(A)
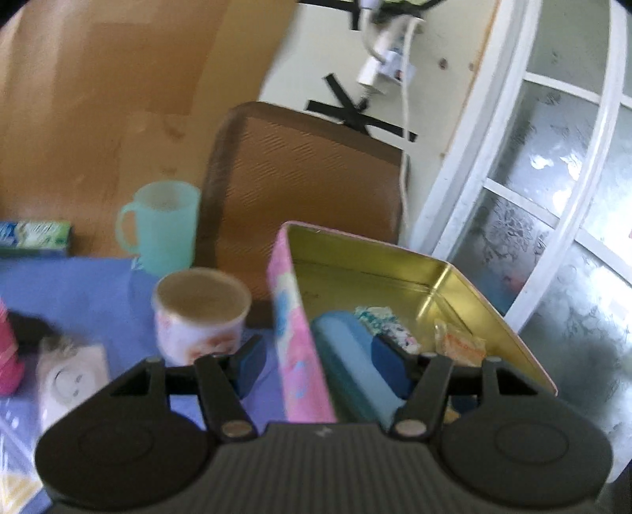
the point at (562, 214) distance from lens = 14.0 inches
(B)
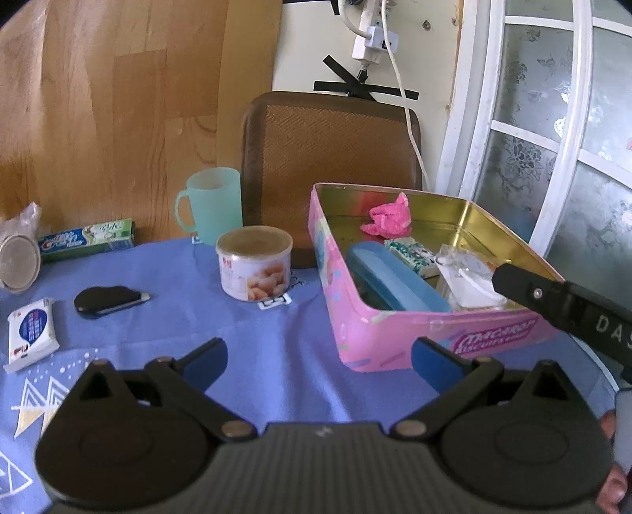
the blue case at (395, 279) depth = 11.6 inches
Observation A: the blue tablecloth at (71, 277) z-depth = 9.7 inches
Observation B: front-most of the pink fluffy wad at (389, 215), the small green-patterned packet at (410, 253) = The small green-patterned packet
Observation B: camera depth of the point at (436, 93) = 20.7 inches
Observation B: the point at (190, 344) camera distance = 9.7 inches
